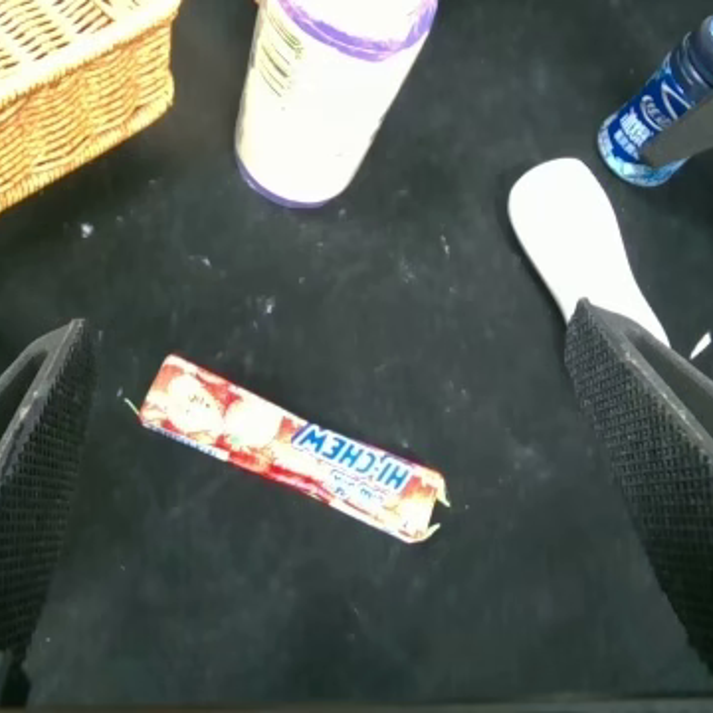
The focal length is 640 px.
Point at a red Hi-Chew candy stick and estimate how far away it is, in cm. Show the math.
Location: (204, 412)
Edge pixels: (150, 386), (431, 511)
Size in the image = sqrt((431 - 150)^2 + (511 - 386)^2) = 308 px
Actual size: about 12.4 cm
Depth = focal length * actual size / size in the image = 640 * 12.4 / 308 = 25.8 cm
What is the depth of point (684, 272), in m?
0.35
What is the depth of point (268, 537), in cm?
26.1
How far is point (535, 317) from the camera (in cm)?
32.1
